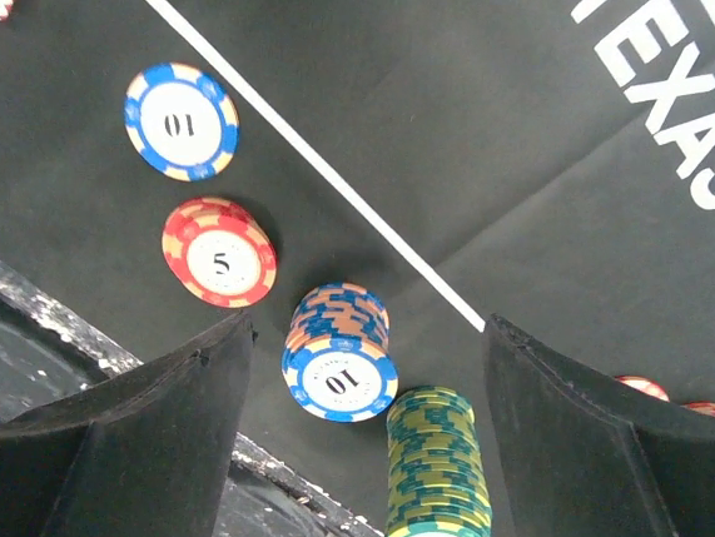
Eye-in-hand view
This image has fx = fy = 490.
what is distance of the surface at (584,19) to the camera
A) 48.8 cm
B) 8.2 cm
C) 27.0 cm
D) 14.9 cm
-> D
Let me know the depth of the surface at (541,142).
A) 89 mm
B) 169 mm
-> B
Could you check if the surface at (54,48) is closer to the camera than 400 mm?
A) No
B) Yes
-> B
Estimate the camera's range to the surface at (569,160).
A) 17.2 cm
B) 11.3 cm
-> A
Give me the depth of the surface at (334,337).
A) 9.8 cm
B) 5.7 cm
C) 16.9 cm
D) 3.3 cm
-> C
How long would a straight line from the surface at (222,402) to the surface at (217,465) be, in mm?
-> 14 mm
